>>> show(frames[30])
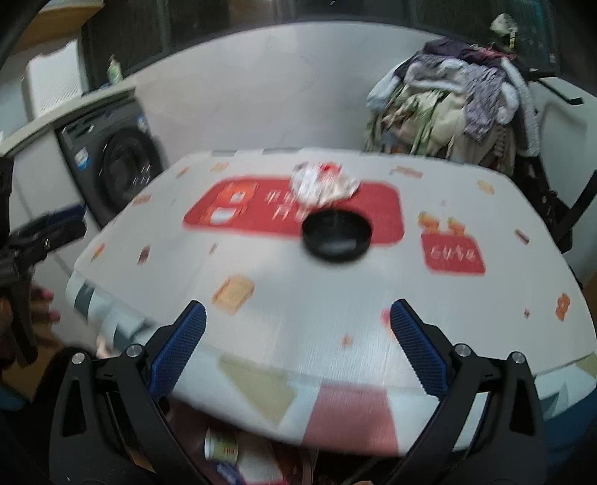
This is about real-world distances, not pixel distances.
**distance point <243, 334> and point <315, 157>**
Roughly 0.444 m.

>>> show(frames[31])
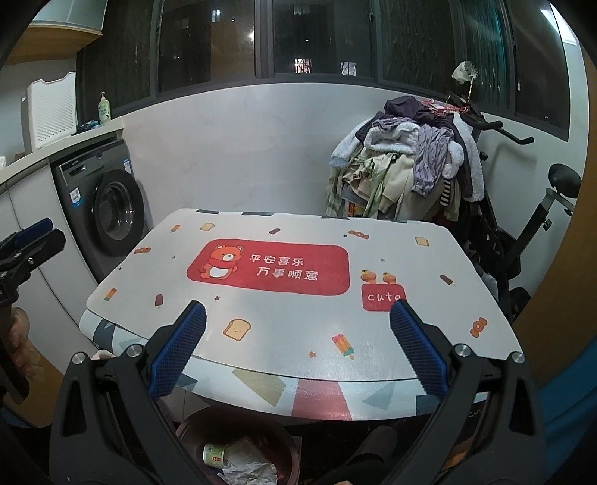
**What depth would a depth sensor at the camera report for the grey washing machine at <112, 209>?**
Roughly 1.026 m.

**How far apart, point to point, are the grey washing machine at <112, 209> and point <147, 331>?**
Roughly 1.112 m.

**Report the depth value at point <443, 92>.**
Roughly 1.242 m.

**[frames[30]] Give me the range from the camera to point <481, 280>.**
Roughly 0.217 m.

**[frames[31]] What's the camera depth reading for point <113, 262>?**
Roughly 0.926 m.

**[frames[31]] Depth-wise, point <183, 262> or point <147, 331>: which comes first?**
Point <147, 331>.

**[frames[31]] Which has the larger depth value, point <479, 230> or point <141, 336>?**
Point <479, 230>.

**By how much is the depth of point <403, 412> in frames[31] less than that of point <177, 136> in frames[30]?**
0.890 m.

